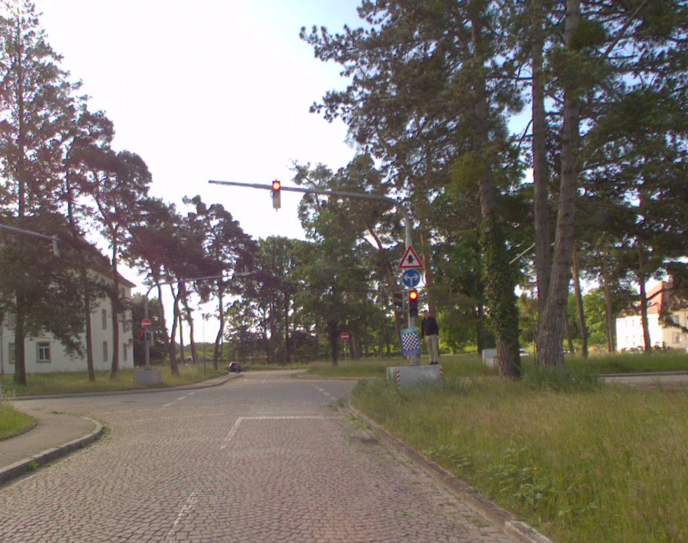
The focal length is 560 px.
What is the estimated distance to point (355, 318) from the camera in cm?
4928

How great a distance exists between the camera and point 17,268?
29243 millimetres

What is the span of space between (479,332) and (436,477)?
143 ft

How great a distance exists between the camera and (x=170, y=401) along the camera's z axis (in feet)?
68.8

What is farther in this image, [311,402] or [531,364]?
[311,402]

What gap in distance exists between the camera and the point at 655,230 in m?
22.3

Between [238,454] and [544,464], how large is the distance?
460 centimetres

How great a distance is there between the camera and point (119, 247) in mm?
42570

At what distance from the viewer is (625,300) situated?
83.5m

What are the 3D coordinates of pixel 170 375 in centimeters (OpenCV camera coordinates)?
(-1279, 748, 3951)

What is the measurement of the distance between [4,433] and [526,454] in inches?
405

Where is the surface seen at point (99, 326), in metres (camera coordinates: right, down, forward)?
(-26.56, 5.67, 57.88)

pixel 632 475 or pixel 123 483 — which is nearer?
pixel 632 475

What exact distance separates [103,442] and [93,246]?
81.1ft

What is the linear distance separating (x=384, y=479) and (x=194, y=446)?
3.81 m

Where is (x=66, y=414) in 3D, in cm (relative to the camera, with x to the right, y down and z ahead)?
(-906, 453, 1684)

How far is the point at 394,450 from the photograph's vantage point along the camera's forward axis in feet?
31.6

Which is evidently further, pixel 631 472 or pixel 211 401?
pixel 211 401

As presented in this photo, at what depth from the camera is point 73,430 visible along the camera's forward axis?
1214 centimetres

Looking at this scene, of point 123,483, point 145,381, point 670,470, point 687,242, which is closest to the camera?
point 670,470

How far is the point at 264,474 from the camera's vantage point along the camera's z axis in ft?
23.3

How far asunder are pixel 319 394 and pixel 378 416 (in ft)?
34.7

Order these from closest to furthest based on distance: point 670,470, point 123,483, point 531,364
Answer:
1. point 670,470
2. point 123,483
3. point 531,364
